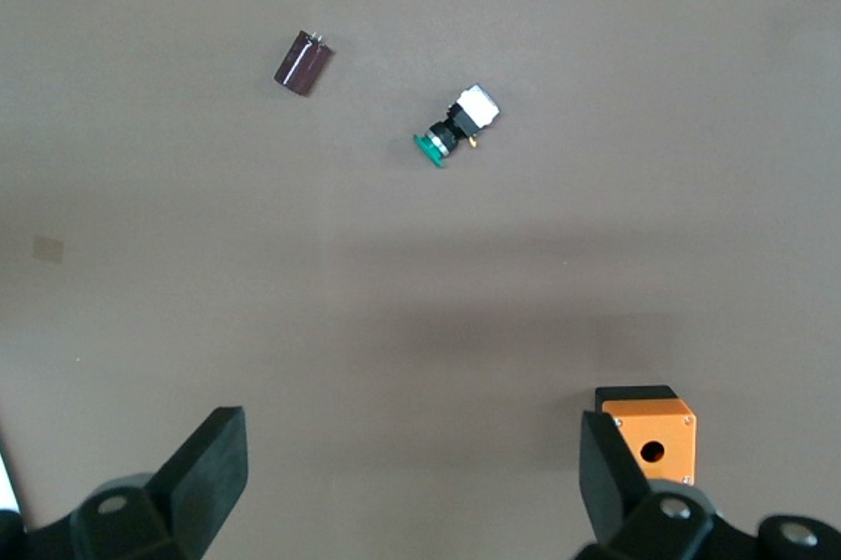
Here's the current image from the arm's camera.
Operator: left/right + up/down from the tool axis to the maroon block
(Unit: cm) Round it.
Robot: 12 cm left, 16 cm up
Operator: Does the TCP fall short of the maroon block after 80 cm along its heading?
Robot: no
